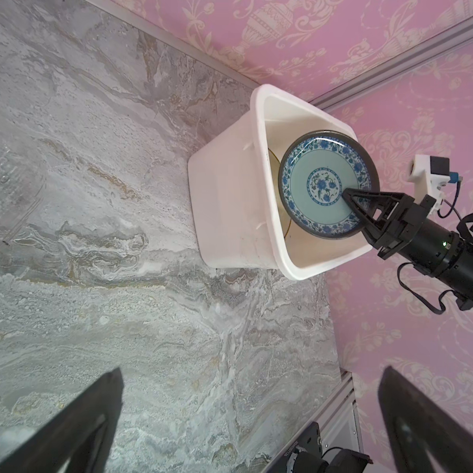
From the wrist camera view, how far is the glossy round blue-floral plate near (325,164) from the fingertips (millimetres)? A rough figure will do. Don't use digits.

three hundred fifty-five millimetres

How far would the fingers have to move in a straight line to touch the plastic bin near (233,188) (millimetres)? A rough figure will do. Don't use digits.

two hundred eighty-three millimetres

